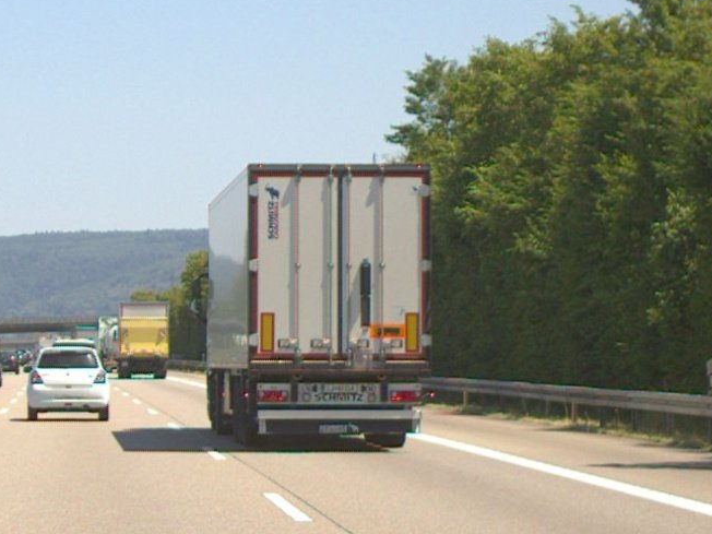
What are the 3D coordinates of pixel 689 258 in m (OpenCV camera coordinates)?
(6.87, -0.17, 77.99)

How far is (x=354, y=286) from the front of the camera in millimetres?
52105

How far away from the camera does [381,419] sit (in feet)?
171

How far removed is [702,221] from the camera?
7732cm

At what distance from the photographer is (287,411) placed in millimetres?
54511

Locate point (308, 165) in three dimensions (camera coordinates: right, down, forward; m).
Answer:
(-0.65, -1.40, 51.97)

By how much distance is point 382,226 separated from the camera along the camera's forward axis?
2051 inches

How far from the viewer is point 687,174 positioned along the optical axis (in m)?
79.1

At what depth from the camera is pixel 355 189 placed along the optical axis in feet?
171

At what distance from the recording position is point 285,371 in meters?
52.1

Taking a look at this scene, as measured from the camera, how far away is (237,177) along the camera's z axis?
171ft
